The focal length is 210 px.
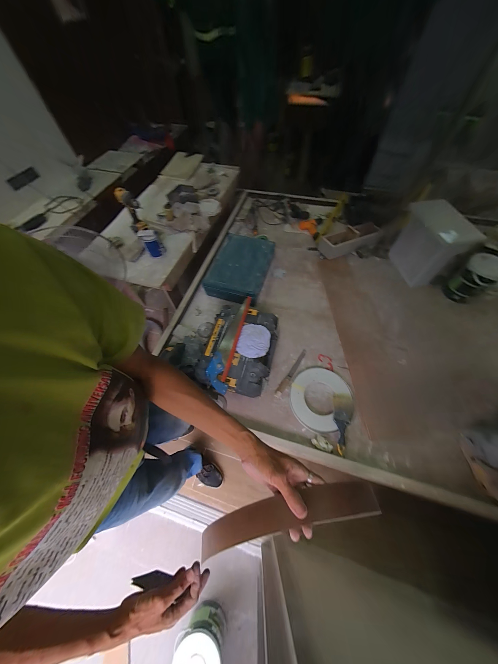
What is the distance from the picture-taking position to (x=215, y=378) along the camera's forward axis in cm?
92.0

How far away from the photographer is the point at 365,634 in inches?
25.58

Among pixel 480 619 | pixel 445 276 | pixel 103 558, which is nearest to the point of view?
pixel 480 619

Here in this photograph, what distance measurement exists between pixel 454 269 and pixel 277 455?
154.8cm

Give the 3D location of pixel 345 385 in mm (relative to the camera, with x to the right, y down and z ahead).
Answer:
(441, 244, 966)

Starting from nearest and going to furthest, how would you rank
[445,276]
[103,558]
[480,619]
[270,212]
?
[480,619] < [103,558] < [445,276] < [270,212]

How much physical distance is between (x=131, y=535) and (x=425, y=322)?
1969 mm

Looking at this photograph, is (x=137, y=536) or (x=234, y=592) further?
(x=137, y=536)

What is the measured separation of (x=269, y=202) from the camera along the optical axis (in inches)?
70.70

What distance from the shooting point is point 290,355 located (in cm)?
109.4

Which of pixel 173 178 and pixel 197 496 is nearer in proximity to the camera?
pixel 197 496

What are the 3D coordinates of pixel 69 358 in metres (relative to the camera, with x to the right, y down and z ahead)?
(-0.168, 0.025, 0.199)

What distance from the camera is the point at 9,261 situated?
0.546 ft

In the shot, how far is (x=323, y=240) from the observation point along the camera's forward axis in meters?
1.447

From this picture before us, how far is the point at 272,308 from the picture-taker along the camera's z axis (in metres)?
1.242

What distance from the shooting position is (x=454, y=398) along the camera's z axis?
1049 millimetres

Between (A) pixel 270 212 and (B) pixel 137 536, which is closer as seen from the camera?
(B) pixel 137 536

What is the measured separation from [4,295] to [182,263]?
1.185 m

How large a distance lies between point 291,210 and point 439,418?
1.655 m

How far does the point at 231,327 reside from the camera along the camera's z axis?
104.7cm

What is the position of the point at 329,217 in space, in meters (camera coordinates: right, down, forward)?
(0.642, -0.906, 1.683)

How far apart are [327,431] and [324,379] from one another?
22.8 centimetres

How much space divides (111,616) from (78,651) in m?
0.051
